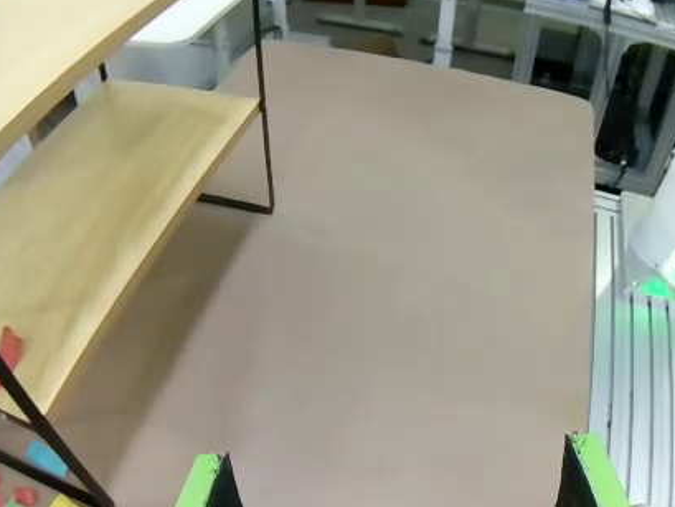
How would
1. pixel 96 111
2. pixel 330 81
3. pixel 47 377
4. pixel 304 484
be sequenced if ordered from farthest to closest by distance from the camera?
pixel 330 81, pixel 96 111, pixel 304 484, pixel 47 377

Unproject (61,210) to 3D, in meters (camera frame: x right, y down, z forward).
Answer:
(-0.249, -0.040, 0.504)

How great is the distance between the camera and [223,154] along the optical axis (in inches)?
22.27

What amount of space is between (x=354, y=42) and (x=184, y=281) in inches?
103.35

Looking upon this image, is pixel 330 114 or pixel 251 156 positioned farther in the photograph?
pixel 330 114

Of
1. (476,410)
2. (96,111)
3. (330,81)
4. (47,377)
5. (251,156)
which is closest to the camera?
(47,377)

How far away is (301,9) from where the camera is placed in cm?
332.4

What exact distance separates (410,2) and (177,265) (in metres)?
3.169

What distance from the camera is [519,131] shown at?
87.1 centimetres

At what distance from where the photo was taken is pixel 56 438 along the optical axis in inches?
14.66

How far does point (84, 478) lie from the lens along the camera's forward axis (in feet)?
1.369

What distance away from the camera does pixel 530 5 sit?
175.6 centimetres

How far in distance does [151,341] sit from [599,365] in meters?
0.569

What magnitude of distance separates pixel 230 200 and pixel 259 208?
0.043 meters

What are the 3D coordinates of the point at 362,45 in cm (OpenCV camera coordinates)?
(12.2, -107.3, 297.2)

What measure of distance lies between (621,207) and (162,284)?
0.760 meters

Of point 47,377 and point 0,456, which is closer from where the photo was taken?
point 47,377

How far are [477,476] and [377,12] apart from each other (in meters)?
3.239

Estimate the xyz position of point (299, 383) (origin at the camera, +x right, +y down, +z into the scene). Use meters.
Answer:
(-0.037, 0.126, 0.571)

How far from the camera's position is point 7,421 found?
1.743 ft

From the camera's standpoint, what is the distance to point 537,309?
63.3cm

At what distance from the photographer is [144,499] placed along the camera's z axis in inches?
19.09
